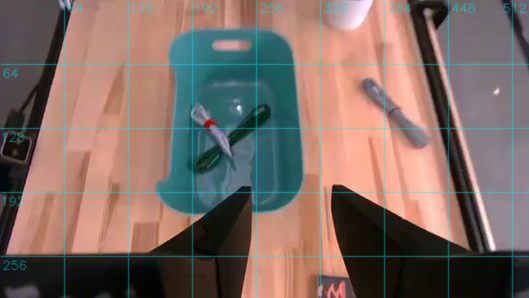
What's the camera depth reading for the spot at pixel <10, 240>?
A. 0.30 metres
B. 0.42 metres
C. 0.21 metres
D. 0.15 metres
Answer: B. 0.42 metres
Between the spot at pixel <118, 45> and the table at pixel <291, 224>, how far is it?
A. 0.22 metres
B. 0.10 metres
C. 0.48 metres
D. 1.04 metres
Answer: C. 0.48 metres
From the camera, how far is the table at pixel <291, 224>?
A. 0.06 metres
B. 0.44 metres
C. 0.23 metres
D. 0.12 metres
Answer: B. 0.44 metres
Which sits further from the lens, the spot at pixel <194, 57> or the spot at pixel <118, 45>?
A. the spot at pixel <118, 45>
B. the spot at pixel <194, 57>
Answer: A. the spot at pixel <118, 45>
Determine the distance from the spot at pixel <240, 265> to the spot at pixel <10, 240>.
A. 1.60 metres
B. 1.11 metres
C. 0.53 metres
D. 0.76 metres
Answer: C. 0.53 metres
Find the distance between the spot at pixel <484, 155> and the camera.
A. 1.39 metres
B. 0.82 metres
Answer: A. 1.39 metres
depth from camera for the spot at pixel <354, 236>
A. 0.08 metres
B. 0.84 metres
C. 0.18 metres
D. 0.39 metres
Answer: A. 0.08 metres
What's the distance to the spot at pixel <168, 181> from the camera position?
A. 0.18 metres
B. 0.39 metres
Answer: B. 0.39 metres
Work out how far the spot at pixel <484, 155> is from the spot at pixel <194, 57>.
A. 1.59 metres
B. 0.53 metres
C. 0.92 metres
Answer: A. 1.59 metres
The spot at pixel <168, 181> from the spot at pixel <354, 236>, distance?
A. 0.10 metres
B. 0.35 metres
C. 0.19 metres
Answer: B. 0.35 metres
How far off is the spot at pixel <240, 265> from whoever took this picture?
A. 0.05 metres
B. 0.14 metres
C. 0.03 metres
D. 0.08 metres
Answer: D. 0.08 metres
